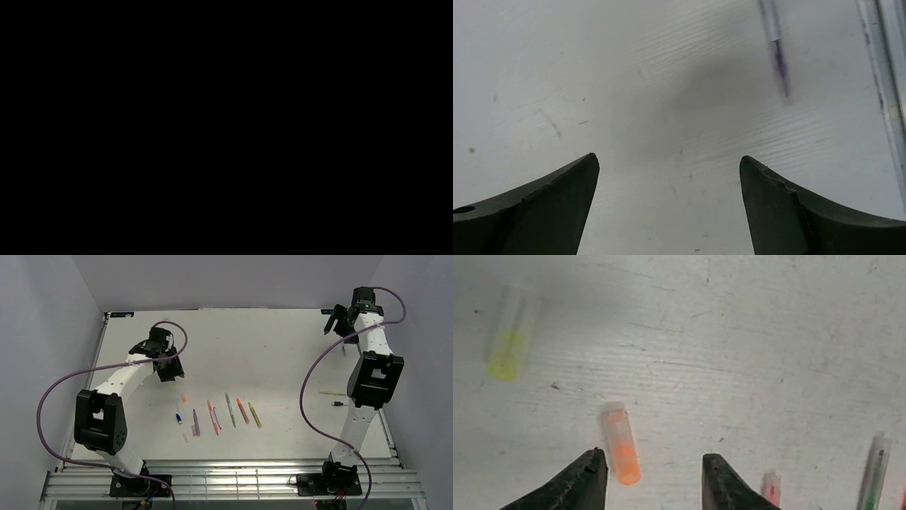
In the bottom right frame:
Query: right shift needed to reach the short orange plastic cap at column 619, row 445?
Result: No
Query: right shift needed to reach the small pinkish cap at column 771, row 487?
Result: Yes
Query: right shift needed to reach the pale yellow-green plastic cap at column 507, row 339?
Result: No
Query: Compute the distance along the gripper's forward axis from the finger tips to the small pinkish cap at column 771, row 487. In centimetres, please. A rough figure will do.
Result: 6 cm
